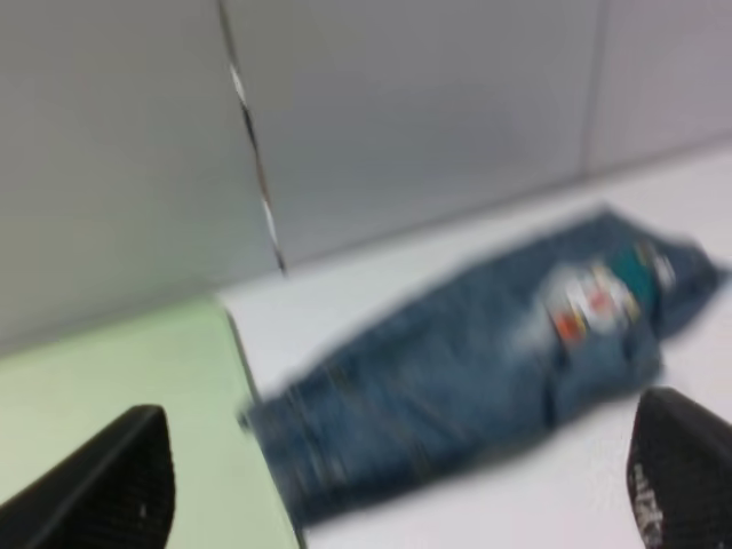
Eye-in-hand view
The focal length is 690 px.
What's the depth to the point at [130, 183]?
60.8 cm
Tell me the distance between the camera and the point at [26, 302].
64.3 cm
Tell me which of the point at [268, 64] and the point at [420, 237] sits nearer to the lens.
The point at [268, 64]
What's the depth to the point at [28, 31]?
50.3 cm
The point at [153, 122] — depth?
57.9 cm
